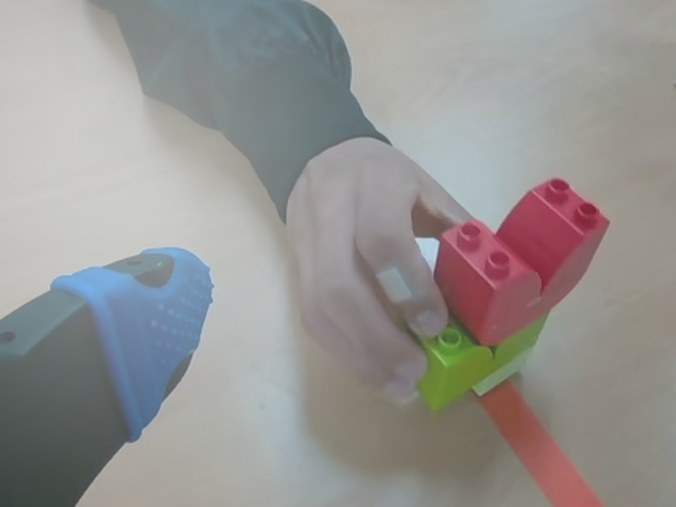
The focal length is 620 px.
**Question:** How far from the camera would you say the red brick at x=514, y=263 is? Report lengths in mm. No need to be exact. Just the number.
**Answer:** 219

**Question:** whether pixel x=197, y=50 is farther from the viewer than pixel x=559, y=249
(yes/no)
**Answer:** Yes

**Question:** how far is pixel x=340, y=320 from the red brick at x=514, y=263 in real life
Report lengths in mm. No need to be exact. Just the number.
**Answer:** 74

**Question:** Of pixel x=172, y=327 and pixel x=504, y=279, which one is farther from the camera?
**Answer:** pixel x=504, y=279

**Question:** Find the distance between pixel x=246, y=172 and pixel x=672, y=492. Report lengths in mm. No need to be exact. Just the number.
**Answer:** 279

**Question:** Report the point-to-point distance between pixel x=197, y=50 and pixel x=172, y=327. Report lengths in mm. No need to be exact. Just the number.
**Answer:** 293

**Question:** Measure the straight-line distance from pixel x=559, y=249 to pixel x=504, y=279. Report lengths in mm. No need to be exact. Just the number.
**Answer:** 25

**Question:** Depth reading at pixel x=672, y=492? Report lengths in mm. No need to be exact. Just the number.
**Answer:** 261

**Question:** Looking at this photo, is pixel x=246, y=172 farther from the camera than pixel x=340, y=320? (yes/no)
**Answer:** Yes

